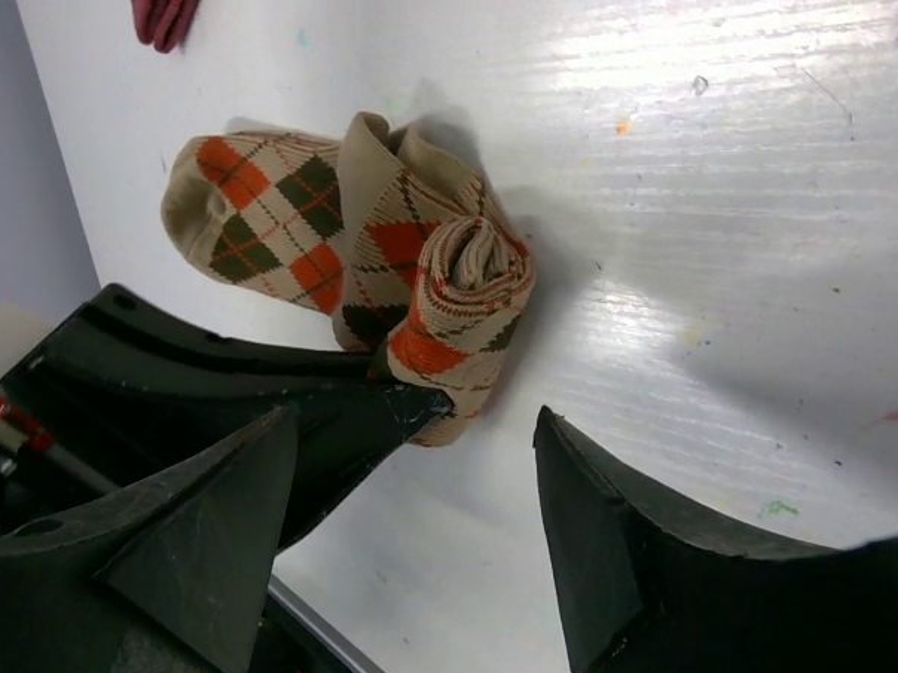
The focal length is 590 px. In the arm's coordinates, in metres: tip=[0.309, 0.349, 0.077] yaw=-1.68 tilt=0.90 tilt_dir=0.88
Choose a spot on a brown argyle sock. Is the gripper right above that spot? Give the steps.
Brown argyle sock: at (370, 229)
Going straight down, the gripper lands at: (560, 353)
Error right in the picture ≈ -0.060 m
Error up in the picture ≈ 0.035 m
Picture right, in the arm's axes = (cos(yaw), sin(yaw)) = (cos(-1.68), sin(-1.68)) = (-0.109, -0.994)
Picture up, in the arm's axes = (-sin(yaw), cos(yaw)) = (0.994, -0.109)
Move = error right · picture right + error up · picture up = -0.060 · (-0.109, -0.994) + 0.035 · (0.994, -0.109) = (0.041, 0.056) m
New position = tip + move = (0.309, 0.349) + (0.041, 0.056) = (0.350, 0.405) m
Length of the move = √(0.041² + 0.056²) = 0.069 m
Lined up (within 0.02 m)? 0.069 ≥ 0.02, so no
